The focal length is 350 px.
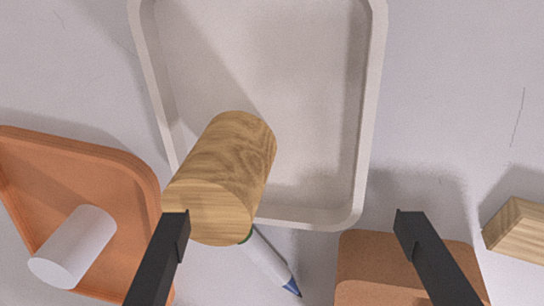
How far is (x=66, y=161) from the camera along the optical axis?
253 millimetres

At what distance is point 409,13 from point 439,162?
8.4cm

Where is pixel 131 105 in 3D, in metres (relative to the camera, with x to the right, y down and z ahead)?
(-0.087, -0.029, 0.214)

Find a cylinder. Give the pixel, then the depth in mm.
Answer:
(223, 178), 152 mm

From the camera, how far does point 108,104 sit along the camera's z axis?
0.22 metres

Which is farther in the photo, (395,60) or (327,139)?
(327,139)

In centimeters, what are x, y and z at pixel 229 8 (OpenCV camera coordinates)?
(-2.0, -6.8, 16.3)

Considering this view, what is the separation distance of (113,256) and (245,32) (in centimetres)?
25.0

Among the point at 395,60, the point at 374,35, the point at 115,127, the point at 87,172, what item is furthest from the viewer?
the point at 87,172

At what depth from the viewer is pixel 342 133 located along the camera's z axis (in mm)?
190

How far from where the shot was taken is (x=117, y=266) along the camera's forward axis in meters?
0.33

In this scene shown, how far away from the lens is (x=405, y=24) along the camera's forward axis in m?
0.15

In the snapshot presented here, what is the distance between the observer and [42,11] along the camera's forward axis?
0.19 metres

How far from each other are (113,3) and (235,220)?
126 millimetres

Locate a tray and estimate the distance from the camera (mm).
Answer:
(277, 84), 181 mm

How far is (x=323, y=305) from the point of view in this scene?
0.30m

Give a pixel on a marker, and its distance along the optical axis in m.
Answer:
[269,262], 0.255 m

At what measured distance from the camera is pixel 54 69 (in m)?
0.21

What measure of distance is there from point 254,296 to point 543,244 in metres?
0.22

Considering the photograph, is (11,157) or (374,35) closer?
(374,35)
